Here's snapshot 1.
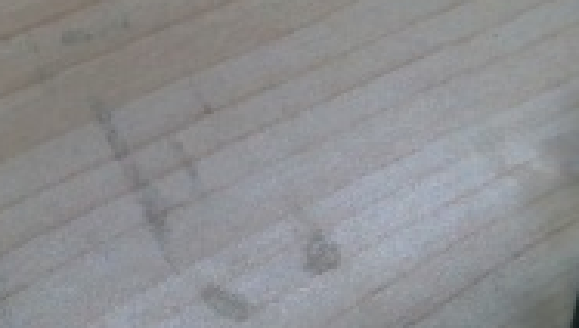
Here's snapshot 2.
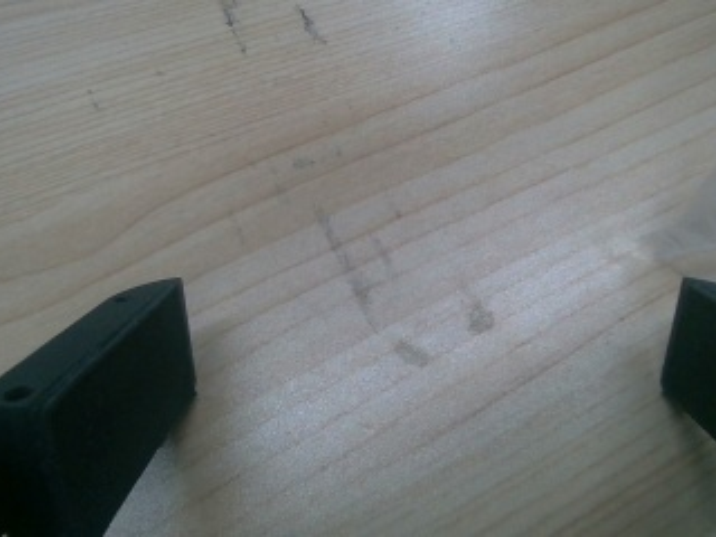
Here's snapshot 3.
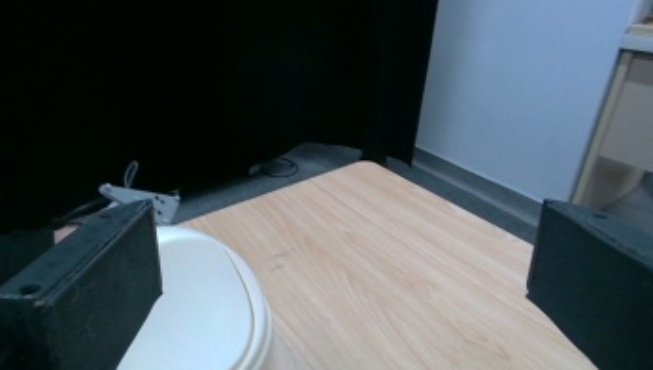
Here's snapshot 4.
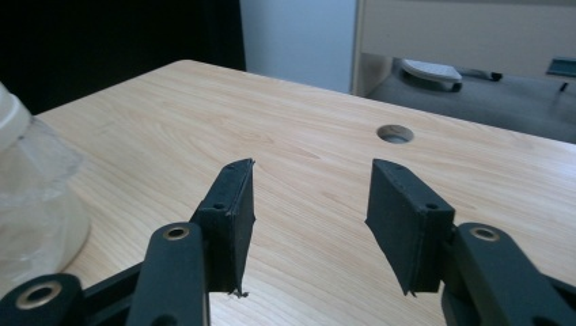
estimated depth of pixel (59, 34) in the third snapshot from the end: 6 in
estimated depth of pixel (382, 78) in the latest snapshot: 74 in
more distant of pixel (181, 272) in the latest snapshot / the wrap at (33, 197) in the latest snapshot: the wrap at (33, 197) in the latest snapshot
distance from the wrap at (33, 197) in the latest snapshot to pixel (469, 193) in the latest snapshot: 15 in
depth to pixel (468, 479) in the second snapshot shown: 4 in
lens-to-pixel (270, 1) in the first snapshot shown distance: 5 in
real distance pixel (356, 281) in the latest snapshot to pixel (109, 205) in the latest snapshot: 11 in
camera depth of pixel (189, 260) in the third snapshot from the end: 5 in
